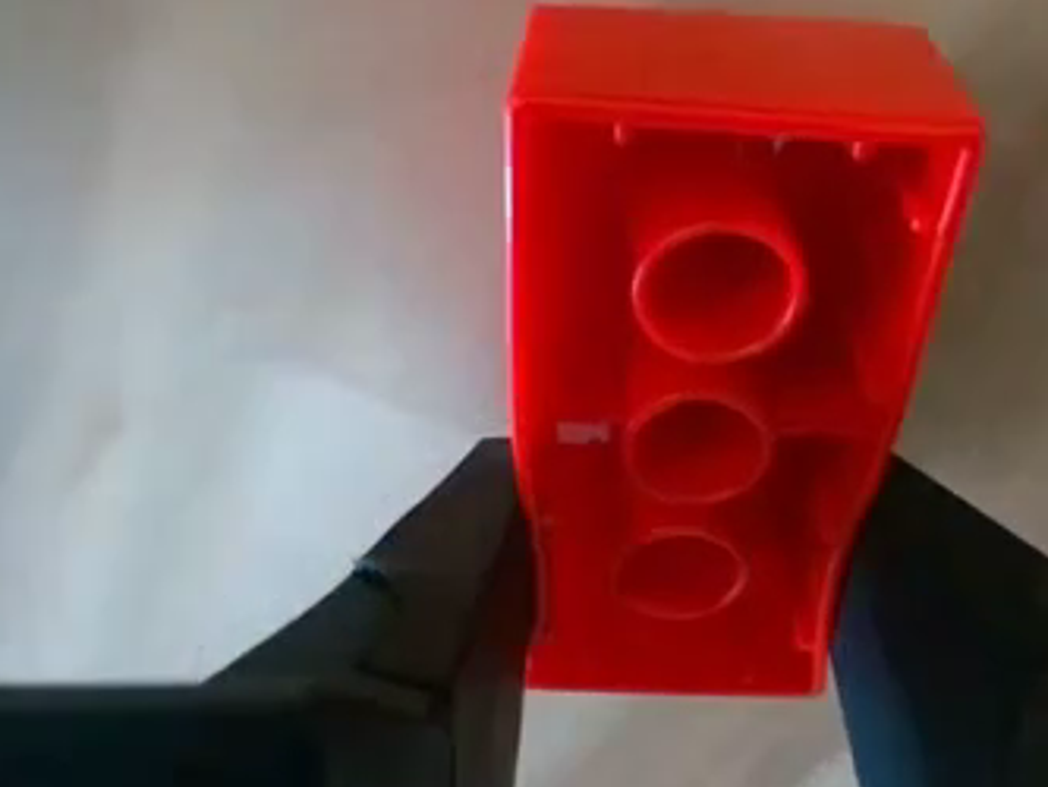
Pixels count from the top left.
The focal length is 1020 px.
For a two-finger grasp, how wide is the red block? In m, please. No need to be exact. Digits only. 0.03
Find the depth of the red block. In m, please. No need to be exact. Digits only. 0.07
